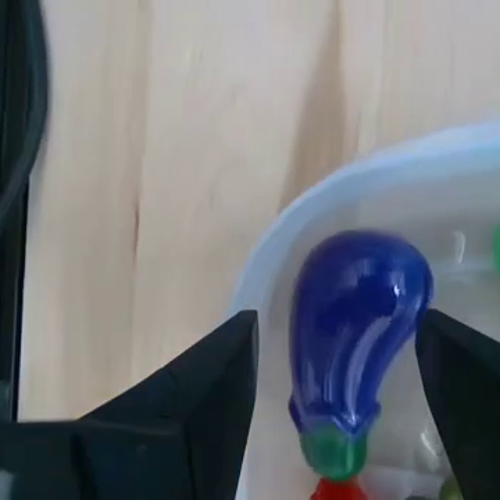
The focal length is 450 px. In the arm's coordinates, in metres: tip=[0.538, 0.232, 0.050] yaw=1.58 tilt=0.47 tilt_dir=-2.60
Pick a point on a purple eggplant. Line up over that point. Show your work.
Purple eggplant: pixel (354, 327)
Going straight down, the gripper lands at: (348, 323)
Offset right in the picture ≈ 0.001 m
Offset up in the picture ≈ -0.001 m
Picture right, in the arm's axes = (cos(yaw), sin(yaw)) = (cos(1.58), sin(1.58)) = (-0.009, 1.000)
Picture up, in the arm's axes = (-sin(yaw), cos(yaw)) = (-1.000, -0.009)
Move = offset right × picture right + offset up × picture up = 0.001 × (-0.009, 1.000) + (-0.001) × (-1.000, -0.009) = (0.001, 0.001) m
New position = tip + move = (0.538, 0.232) + (0.001, 0.001) = (0.539, 0.233) m
Distance to move = √(0.001² + 0.001²) = 0.001 m
Lined up already (within 0.02 m)? 0.001 < 0.02, so yes
